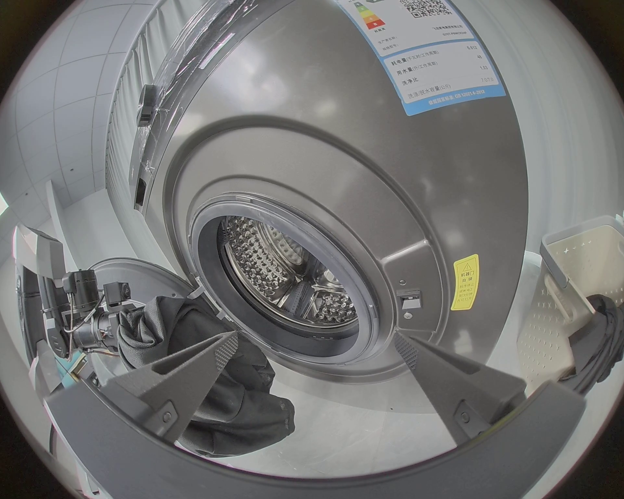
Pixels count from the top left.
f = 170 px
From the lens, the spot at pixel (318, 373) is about 0.312m away.
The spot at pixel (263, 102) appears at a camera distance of 0.094m.
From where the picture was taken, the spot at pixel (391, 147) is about 0.083m away.
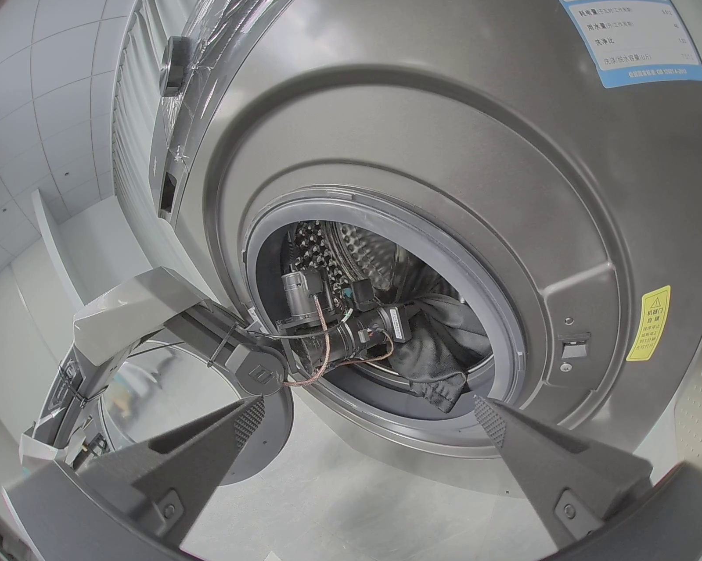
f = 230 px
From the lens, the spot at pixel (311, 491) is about 0.510m away.
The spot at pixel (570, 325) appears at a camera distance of 0.100m.
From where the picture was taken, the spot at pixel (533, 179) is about 0.078m away.
